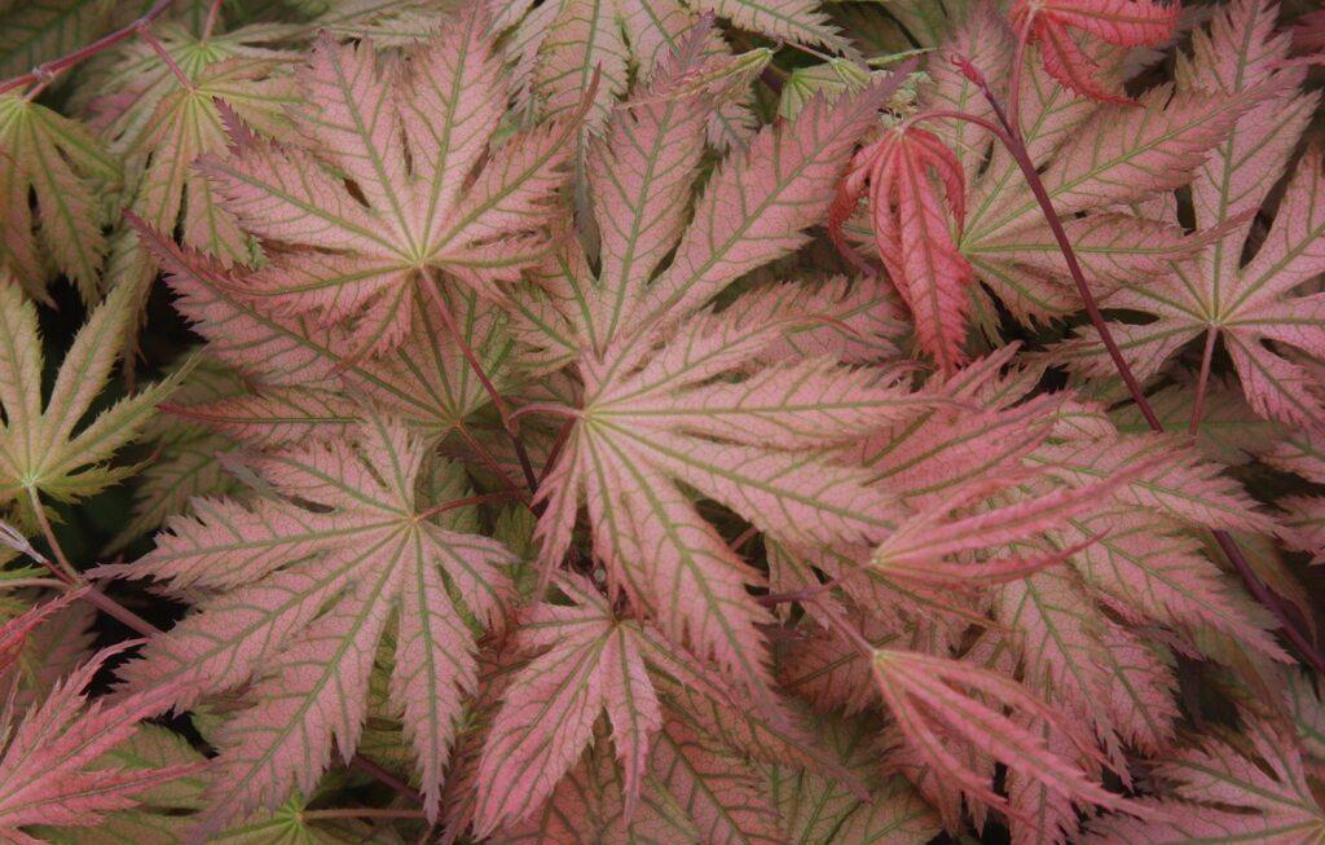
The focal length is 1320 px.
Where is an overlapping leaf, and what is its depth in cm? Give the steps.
Pixel: (326, 612)
Opposite edges: (207, 814), (434, 469)
Span in the image = sqrt((434 - 207)^2 + (814 - 469)^2) = 413 px
Real span ≈ 8.4 cm
Distance from the camera = focal length * real span / span in the image = 1320 * 8.4 / 413 = 26.8 cm
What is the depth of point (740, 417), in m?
0.248
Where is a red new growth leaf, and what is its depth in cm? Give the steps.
Pixel: (914, 230)
Opposite edges: (886, 132), (952, 369)
Span in the image = sqrt((952 - 886)^2 + (369 - 132)^2) = 246 px
Real span ≈ 5.0 cm
Distance from the camera = focal length * real span / span in the image = 1320 * 5.0 / 246 = 26.8 cm
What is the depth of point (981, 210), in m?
0.305
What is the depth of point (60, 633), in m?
0.330
